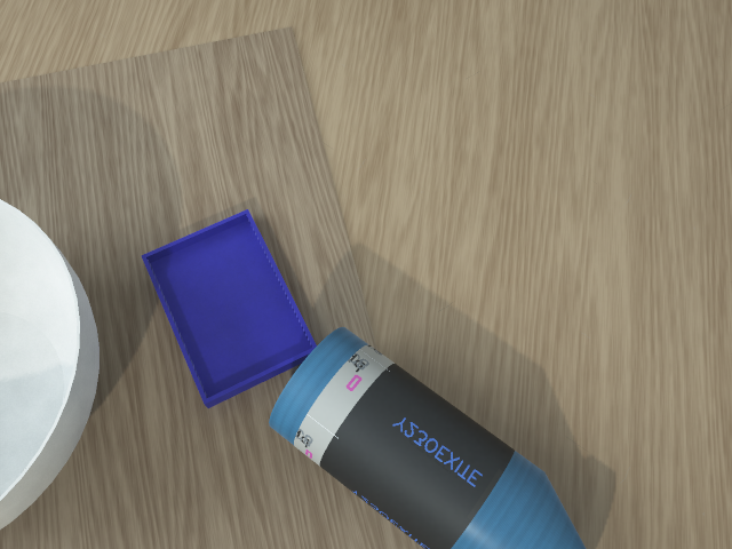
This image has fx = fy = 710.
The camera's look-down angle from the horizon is 67°.
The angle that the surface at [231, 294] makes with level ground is 0°.
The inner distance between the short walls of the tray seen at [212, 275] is 0.088 m.
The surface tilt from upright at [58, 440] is 2°.
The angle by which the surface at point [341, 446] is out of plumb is 49°.
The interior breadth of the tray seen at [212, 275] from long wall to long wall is 0.060 m.
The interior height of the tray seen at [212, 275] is 0.008 m.
